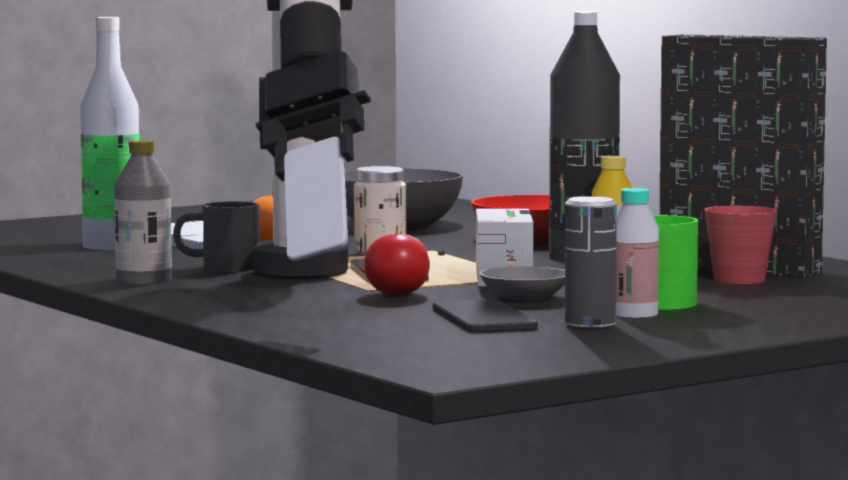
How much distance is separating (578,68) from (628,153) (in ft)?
1.325

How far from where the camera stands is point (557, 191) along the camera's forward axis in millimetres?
2810

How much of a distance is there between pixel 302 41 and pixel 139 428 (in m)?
2.725

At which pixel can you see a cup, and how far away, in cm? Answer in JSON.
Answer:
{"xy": [740, 242], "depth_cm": 262.0}

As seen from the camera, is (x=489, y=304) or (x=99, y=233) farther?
(x=99, y=233)

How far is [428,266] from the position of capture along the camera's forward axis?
2.547 metres

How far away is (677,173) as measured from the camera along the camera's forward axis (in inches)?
108.51

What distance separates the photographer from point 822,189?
2704 mm

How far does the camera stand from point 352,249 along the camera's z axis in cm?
293.4

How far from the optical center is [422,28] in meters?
3.552

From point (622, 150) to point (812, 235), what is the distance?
0.530m

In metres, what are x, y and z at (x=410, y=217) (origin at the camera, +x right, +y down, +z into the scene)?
(-0.019, -0.031, 3.084)

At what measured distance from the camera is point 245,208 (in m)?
2.735

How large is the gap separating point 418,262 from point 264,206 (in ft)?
1.308

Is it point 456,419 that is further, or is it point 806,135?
point 806,135

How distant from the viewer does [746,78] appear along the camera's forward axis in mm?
2690

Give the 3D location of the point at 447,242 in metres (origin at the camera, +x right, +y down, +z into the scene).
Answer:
(0.031, 0.003, 2.999)

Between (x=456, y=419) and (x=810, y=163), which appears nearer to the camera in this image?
(x=456, y=419)
